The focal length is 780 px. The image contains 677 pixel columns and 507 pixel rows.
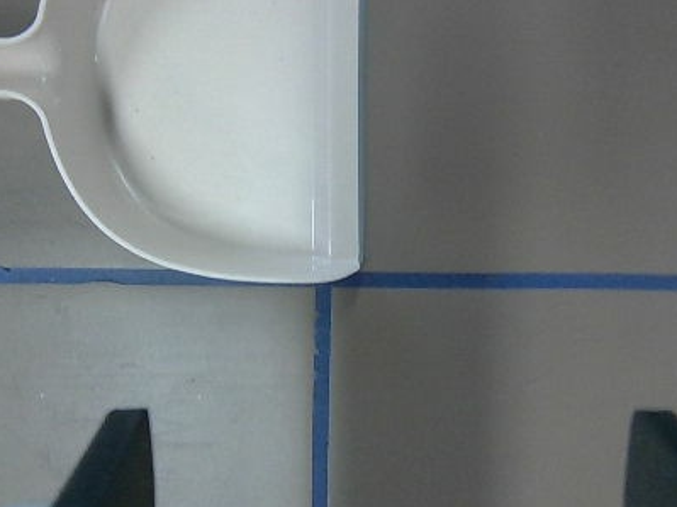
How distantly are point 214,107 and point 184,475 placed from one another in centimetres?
22.0

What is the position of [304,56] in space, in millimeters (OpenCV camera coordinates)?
(-20, -114, 455)

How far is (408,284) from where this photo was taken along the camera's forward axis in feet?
1.532

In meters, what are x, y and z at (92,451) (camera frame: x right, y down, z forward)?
(-0.039, 0.032, 0.125)

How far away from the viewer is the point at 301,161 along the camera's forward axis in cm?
45.8

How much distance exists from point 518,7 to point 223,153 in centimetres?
19.3

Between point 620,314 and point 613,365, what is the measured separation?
1.22 inches

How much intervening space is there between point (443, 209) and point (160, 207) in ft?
0.551

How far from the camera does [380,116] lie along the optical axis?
1.513 ft

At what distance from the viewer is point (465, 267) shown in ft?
1.533

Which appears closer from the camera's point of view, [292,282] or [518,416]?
[292,282]

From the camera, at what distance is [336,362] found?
46.8 cm

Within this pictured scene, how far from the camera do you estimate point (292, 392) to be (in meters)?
0.469

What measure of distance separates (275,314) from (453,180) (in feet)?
0.433

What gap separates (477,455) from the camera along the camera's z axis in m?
0.474

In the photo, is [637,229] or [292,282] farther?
[637,229]

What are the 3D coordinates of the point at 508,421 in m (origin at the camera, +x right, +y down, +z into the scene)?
(0.102, 0.101, 0.474)

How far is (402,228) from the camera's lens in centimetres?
46.5

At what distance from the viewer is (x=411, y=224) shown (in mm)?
465

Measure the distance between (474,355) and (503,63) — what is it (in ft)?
0.569
